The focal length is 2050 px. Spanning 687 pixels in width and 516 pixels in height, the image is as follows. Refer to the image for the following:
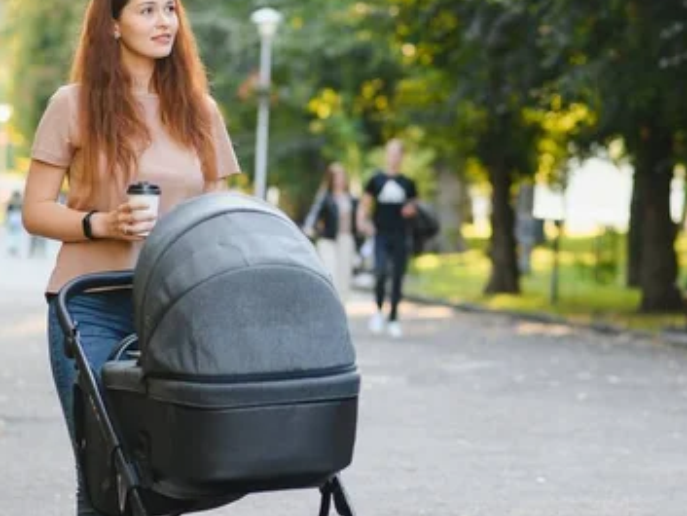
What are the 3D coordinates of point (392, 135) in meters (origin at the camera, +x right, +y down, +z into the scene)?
(1.02, -2.57, 42.94)

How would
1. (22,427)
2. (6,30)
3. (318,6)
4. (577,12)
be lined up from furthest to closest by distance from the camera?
(6,30), (318,6), (577,12), (22,427)

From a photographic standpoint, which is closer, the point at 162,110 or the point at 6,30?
the point at 162,110

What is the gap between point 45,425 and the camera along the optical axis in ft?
42.1

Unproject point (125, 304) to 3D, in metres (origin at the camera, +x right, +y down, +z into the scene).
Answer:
(-0.55, 0.12, 5.22)

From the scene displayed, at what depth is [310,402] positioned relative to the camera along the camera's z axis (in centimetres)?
450

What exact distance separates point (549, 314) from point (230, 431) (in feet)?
76.8

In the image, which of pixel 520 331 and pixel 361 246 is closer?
pixel 520 331

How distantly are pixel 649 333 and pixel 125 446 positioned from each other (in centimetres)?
1942

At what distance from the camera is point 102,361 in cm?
506

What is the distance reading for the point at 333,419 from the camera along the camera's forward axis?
456cm

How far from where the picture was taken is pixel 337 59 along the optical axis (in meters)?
44.3

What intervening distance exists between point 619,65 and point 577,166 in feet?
19.3

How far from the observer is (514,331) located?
966 inches

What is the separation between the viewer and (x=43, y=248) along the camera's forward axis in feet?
177

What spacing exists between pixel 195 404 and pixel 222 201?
1.65 ft

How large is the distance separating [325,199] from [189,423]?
21053mm

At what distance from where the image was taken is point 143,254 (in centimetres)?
467

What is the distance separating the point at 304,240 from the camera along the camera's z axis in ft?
15.2

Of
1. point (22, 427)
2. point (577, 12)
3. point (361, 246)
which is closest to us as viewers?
point (22, 427)

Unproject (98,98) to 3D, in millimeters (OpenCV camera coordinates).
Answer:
(-632, -411, 5303)

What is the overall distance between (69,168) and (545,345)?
1679cm

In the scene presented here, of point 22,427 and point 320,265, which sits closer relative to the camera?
point 320,265
